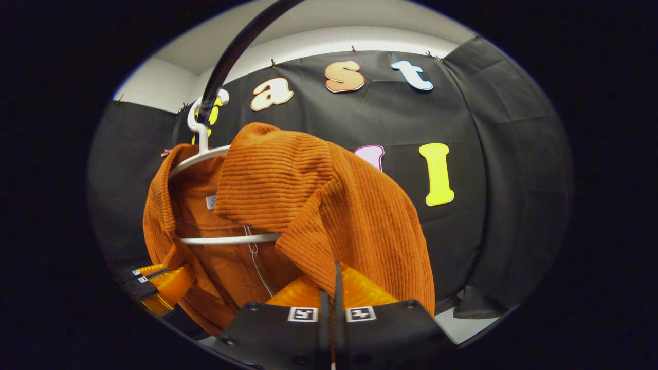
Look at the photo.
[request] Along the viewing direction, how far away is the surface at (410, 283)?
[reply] around 0.105 m
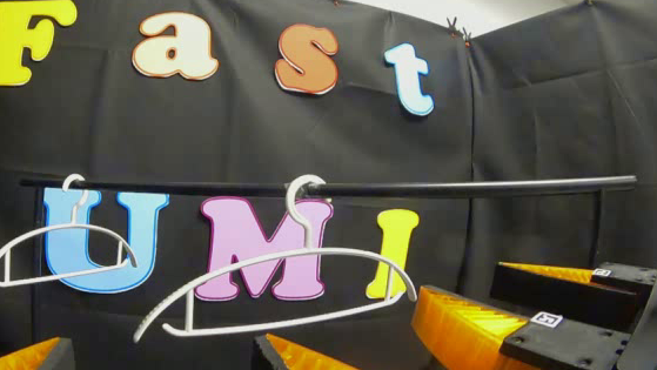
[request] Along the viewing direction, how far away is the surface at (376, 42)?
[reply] around 1.188 m
